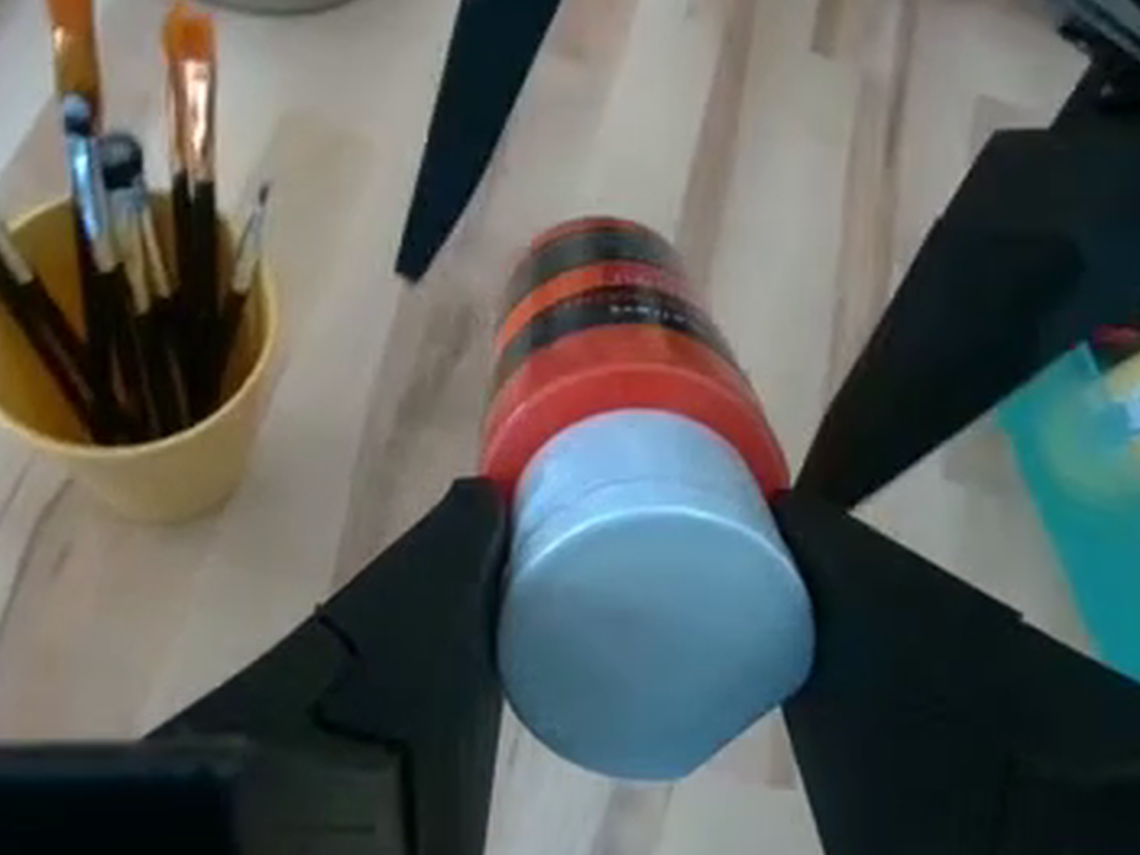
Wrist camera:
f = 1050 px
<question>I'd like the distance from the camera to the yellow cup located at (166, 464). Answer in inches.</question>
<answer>Close to 11.2 inches.</answer>
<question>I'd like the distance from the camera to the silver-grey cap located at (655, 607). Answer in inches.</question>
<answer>Close to 3.4 inches.</answer>
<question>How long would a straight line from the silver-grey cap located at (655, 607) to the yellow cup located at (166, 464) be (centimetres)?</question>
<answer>roughly 22.8 centimetres</answer>
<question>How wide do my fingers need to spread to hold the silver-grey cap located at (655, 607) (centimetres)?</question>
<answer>2.5 centimetres or so.</answer>
